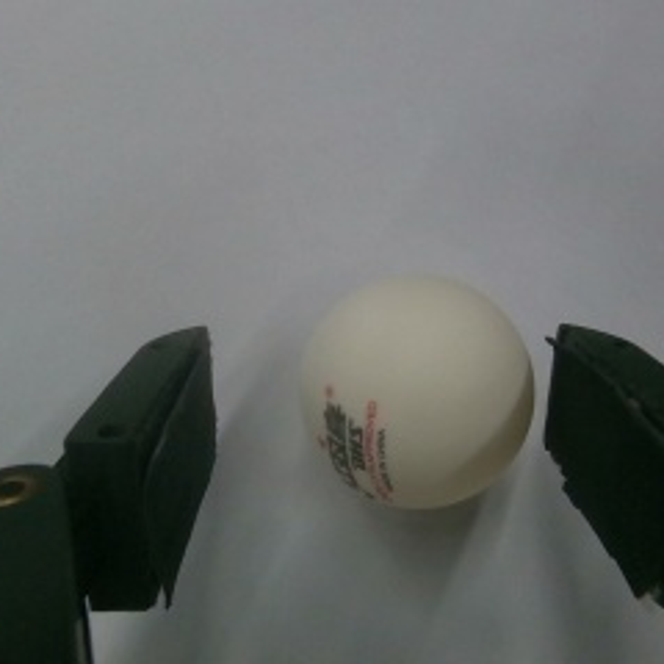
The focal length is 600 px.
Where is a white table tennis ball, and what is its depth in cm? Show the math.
Pixel: (416, 374)
Edges: (302, 392), (532, 392)
Apparent size = 532 − 302 = 230 px
Actual size ≈ 3.6 cm
Distance from the camera = focal length × actual size ÷ apparent size = 600 × 3.6 ÷ 230 = 9.4 cm
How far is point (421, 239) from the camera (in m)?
0.16
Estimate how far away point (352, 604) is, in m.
0.10
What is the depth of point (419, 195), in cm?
16.7
